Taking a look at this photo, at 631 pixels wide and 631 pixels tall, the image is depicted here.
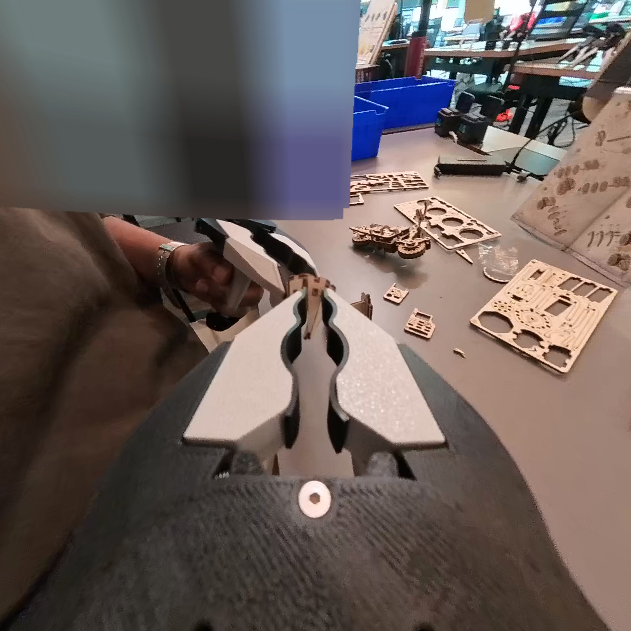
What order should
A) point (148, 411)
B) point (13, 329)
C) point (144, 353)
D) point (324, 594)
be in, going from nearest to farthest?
1. point (324, 594)
2. point (13, 329)
3. point (148, 411)
4. point (144, 353)

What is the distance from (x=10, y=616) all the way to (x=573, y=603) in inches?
10.66

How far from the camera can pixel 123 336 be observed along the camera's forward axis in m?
0.257

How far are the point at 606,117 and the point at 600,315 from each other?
0.835ft

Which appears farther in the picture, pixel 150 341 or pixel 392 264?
pixel 392 264

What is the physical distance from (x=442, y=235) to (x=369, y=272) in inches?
5.98

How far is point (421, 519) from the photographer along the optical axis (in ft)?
0.156

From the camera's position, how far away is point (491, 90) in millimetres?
2338

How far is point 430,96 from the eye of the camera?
32.83 inches

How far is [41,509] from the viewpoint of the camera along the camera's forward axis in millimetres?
168

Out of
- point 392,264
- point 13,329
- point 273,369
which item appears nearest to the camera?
point 273,369

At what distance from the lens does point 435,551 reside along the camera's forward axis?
0.044 metres

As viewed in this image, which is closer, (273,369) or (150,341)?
(273,369)

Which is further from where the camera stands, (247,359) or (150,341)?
(150,341)

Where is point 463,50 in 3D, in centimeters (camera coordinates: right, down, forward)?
(116.1, -209.1, 210.3)

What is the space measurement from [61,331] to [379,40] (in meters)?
1.399

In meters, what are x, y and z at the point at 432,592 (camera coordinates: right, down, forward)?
(0.017, 0.041, 0.040)

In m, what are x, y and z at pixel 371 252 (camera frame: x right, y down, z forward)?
(0.085, -0.095, 0.406)

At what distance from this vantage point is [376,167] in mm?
649

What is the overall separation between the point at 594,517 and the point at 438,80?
1197 mm

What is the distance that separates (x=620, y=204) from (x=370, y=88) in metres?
0.930

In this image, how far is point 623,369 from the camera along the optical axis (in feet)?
0.808

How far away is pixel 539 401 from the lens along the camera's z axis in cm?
23.3
